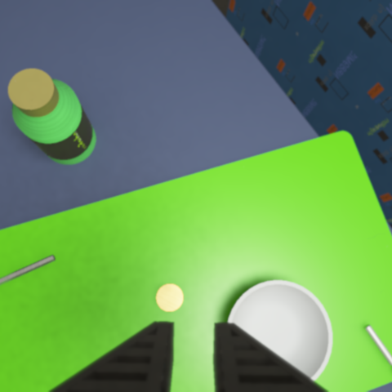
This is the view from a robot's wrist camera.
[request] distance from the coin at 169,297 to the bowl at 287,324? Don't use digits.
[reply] Ten centimetres
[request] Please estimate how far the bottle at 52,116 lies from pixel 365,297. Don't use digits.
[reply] Thirty centimetres
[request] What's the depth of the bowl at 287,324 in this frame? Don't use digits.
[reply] Thirty-three centimetres
